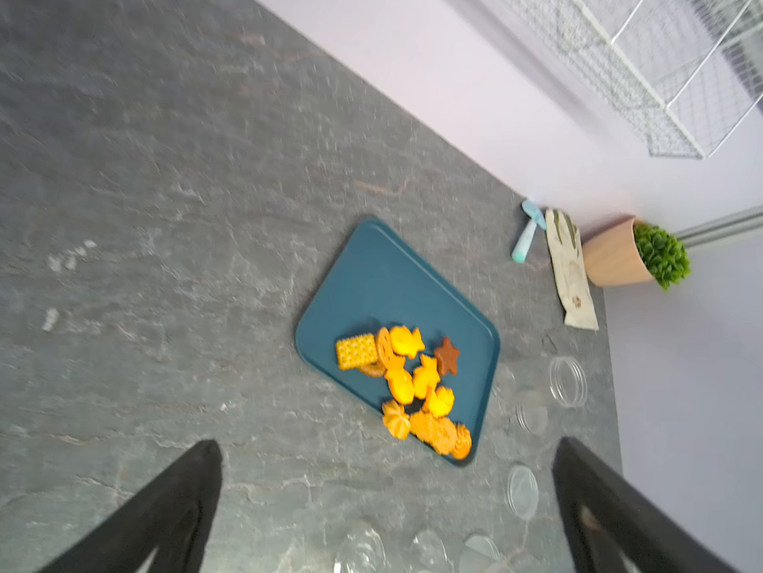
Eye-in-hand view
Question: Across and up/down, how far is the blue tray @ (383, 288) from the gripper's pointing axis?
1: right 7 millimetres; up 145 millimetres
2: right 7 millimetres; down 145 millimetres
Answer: 2

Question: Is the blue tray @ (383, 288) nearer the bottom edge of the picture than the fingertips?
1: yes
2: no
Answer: 2

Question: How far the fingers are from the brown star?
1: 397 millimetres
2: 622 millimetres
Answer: 1

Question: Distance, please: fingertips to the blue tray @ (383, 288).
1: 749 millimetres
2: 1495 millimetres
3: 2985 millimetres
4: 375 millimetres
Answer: 4

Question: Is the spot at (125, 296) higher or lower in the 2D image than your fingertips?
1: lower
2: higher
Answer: 2

